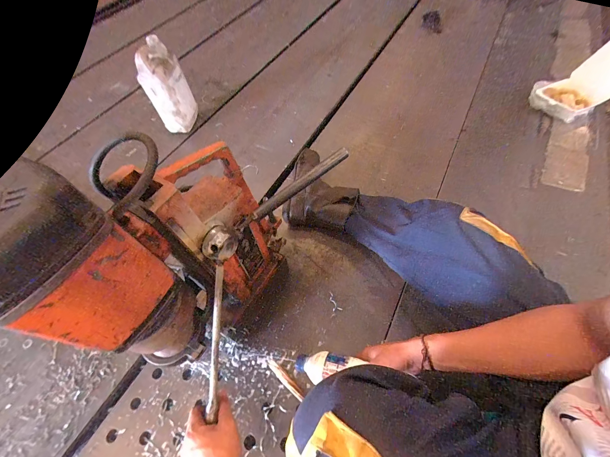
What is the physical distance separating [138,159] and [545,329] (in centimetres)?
130.8

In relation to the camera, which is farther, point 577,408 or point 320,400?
point 577,408

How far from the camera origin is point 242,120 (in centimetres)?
115.5

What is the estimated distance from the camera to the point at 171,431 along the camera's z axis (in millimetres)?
595

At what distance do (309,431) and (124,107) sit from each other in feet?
4.621

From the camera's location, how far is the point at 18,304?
244 millimetres

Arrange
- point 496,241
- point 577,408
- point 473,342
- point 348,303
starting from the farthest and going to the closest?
point 348,303 > point 496,241 > point 473,342 > point 577,408

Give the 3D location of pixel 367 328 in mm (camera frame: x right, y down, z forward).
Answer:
(158, 252, 690)

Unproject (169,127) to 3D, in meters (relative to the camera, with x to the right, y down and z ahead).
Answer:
(-0.558, -0.414, 1.122)

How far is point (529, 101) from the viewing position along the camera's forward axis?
99.4cm

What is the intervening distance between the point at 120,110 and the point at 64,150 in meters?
0.286

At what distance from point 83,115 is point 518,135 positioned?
1.864m

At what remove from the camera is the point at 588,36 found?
1.455 meters

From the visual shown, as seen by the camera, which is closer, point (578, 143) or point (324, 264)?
point (324, 264)

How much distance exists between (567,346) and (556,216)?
27.05 inches

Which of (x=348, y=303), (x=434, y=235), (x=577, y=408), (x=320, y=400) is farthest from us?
(x=348, y=303)

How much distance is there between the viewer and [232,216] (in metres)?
0.491

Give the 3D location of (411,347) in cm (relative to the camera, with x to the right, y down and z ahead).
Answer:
(18.0, 20.0, 46.1)

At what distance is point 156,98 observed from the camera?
1002mm

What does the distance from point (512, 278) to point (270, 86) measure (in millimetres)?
1203

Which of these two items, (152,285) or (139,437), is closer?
(152,285)

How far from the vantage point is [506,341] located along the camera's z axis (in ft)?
1.305

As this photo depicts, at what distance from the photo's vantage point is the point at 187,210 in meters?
0.390
